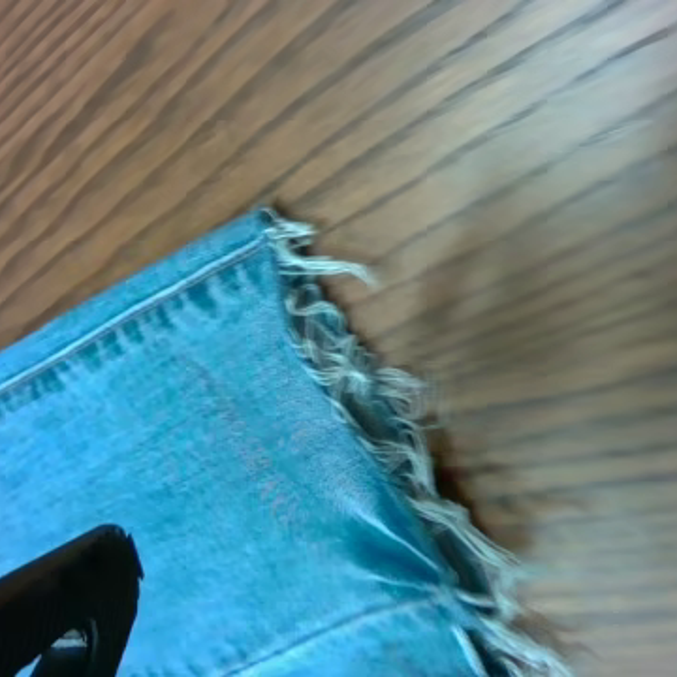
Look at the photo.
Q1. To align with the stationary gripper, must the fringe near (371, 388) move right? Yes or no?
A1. Yes.

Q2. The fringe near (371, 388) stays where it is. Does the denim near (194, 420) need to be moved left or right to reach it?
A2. Right.

